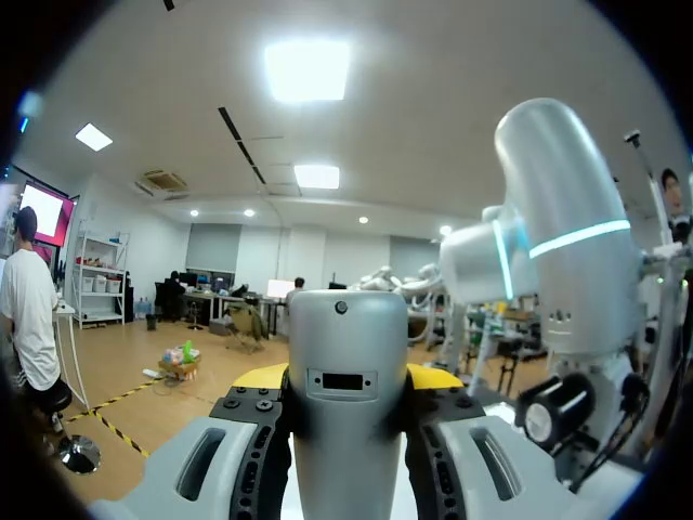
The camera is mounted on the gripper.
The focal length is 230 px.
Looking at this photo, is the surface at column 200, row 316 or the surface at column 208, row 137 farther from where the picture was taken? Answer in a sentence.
I'd go with the surface at column 200, row 316.
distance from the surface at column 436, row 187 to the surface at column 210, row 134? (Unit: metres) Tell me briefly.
About 3.1 m, straight-line.
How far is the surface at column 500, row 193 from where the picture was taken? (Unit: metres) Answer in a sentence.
The depth is 2.9 m.
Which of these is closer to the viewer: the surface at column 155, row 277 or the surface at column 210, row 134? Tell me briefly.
Going with the surface at column 210, row 134.
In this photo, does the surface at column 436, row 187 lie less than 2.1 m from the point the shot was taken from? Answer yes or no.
no
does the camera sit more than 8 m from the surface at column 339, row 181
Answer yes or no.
no
